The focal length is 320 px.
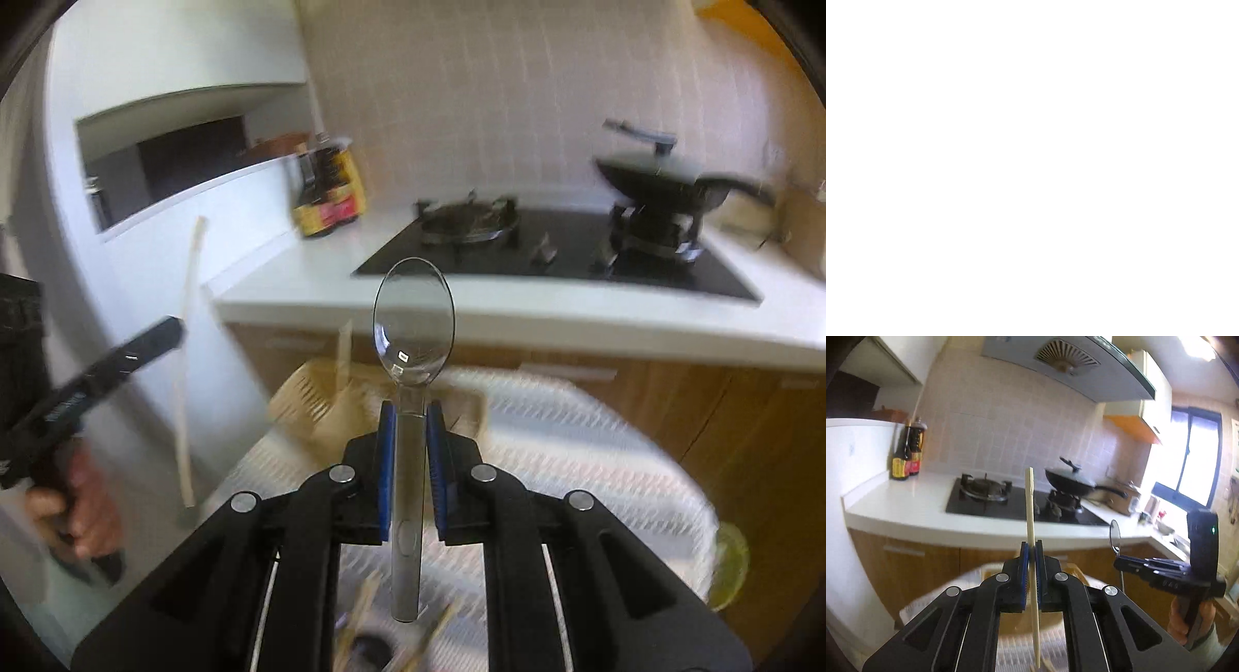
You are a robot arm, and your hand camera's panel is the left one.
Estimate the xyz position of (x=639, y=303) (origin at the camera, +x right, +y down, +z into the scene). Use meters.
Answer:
(0.304, -0.044, 0.345)

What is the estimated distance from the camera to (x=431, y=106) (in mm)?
736

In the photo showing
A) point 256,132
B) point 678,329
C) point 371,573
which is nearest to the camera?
point 371,573

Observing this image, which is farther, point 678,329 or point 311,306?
point 311,306

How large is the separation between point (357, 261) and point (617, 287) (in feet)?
1.546

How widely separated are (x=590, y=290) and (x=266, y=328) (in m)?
0.589

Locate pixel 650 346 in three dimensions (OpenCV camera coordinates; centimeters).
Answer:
(30.8, 1.2, 32.6)

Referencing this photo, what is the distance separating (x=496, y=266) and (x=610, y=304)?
190mm

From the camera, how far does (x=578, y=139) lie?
649 mm

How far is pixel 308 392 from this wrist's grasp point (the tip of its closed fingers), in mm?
213

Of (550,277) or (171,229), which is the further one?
(171,229)

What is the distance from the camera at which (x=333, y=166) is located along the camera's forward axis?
0.807 meters

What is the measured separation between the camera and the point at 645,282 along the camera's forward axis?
37.7cm

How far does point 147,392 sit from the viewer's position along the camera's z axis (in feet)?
1.532

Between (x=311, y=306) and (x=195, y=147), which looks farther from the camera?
(x=195, y=147)

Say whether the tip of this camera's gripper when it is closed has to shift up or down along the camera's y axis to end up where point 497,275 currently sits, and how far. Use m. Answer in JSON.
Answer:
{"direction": "up", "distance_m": 0.129}

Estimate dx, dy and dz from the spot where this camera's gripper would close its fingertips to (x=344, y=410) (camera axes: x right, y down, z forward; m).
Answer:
(-0.066, 0.034, 0.168)

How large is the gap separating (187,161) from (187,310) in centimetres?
61.7

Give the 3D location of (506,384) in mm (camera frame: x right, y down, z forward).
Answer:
(133, 66, 426)

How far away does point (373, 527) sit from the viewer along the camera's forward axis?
0.221 ft

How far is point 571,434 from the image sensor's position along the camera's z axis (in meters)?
0.337

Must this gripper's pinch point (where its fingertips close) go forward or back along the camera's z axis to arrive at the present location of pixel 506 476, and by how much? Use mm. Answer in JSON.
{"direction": "back", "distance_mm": 51}

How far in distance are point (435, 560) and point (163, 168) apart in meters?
1.174

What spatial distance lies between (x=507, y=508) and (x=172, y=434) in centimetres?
74.8

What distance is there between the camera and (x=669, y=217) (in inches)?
16.08

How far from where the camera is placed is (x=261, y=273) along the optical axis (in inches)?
26.86

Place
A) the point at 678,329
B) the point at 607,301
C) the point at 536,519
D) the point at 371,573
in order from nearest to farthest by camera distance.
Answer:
the point at 536,519 → the point at 371,573 → the point at 678,329 → the point at 607,301
